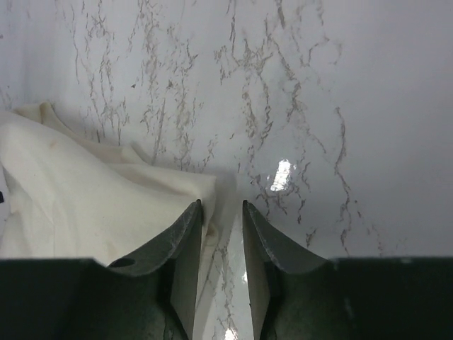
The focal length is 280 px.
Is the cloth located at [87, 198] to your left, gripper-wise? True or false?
true
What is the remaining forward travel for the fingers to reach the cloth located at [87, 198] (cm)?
2.6
